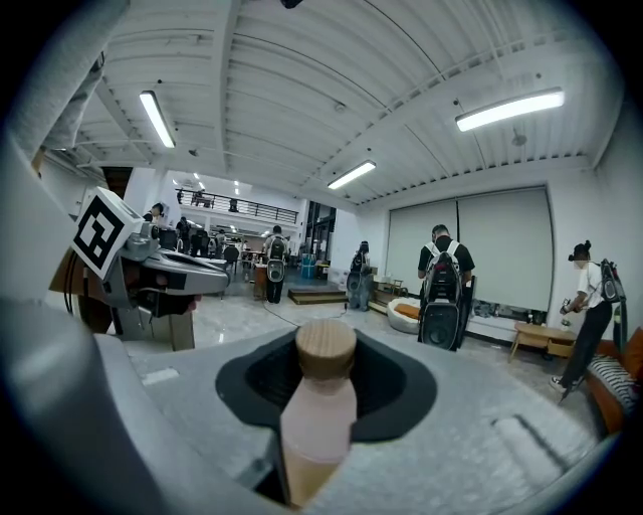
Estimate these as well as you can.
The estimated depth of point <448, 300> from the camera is 3 ft.
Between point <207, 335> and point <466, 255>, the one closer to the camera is point <466, 255>.
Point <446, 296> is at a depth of 3 ft.
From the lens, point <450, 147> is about 5 ft away.
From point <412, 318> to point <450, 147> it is 9 ft.
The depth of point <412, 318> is 7 ft.
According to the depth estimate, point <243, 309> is 8 ft from the camera.
